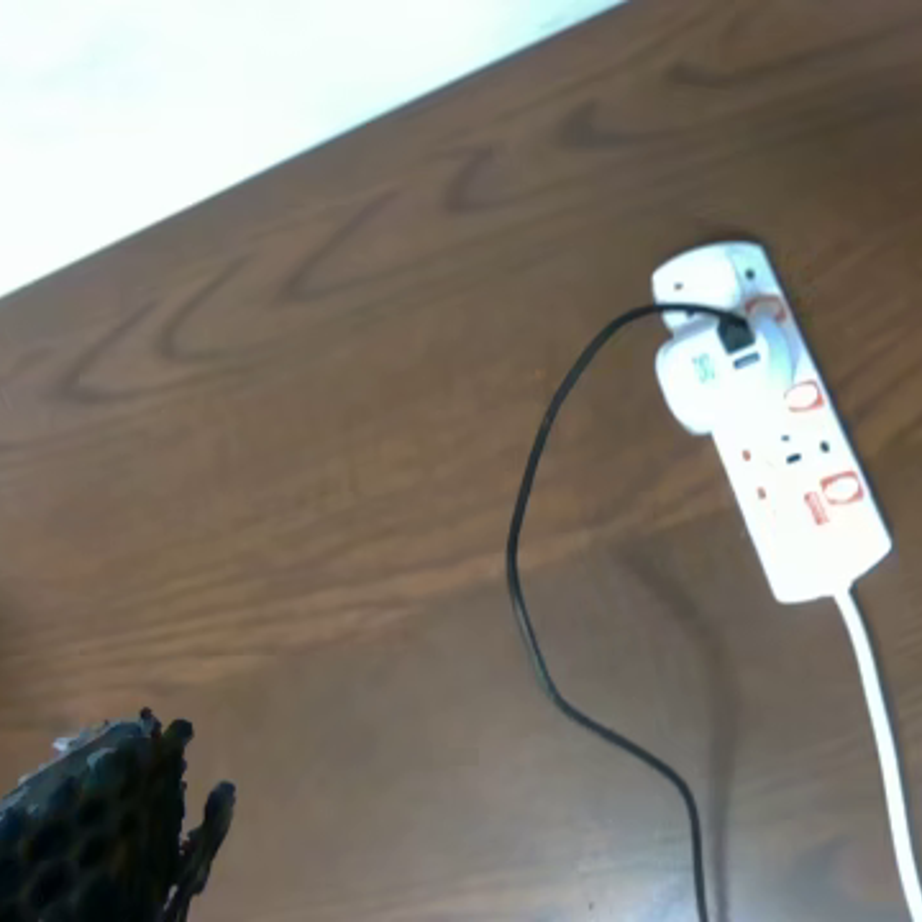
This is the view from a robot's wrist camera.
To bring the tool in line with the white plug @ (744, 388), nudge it right.
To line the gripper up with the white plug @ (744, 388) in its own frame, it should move 9 cm right and 8 cm down.
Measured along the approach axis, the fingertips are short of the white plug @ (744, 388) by 34 cm.
